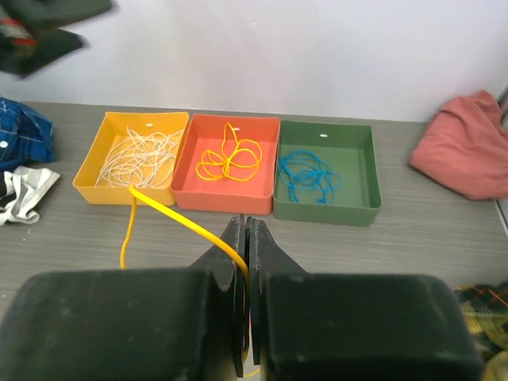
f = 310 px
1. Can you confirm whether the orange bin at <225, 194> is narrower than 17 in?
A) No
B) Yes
B)
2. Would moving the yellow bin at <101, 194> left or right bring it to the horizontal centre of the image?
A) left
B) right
B)
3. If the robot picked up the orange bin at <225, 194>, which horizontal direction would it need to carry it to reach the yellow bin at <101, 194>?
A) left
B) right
A)
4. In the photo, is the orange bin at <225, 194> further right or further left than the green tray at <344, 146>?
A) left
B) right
A)
